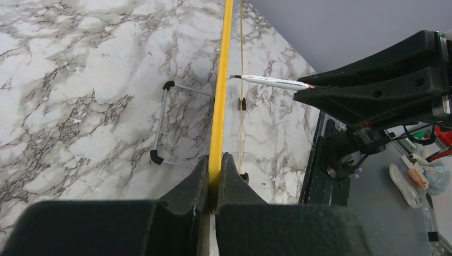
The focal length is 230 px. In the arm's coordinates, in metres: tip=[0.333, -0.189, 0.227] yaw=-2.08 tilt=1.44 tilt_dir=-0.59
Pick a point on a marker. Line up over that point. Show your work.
Marker: at (296, 85)
Where the gripper would land: (140, 216)
Offset right in the picture: about 0.099 m
Offset up in the picture: about 0.112 m
Picture right, in the arm's axes = (cos(yaw), sin(yaw)) = (cos(-2.08), sin(-2.08)) = (-0.487, -0.873)
Picture up, in the arm's axes = (-sin(yaw), cos(yaw)) = (0.873, -0.487)
Move = offset right * picture right + offset up * picture up = 0.099 * (-0.487, -0.873) + 0.112 * (0.873, -0.487) = (0.050, -0.141) m
Goal = tip + move = (0.333, -0.189) + (0.050, -0.141) = (0.383, -0.330) m
Distance to move = sqrt(0.050^2 + (-0.141)^2) = 0.150 m
Already lined up (within 0.02 m)? 0.150 >= 0.02, so no
